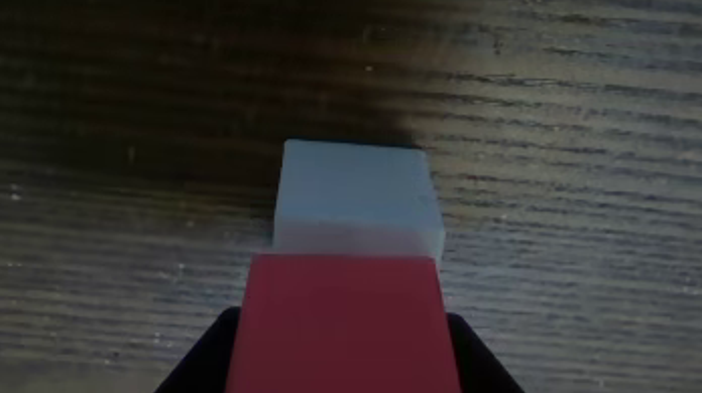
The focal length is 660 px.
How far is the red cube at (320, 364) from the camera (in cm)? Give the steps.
Real size: about 2.5 cm
Opposite edges: (230, 364), (454, 364)
Size in pixels = 454 - 230 = 224 px
Depth = focal length * real size / size in pixels = 660 * 2.5 / 224 = 7.4 cm
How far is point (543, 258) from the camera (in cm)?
13.1
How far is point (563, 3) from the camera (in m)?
0.110
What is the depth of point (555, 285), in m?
0.133
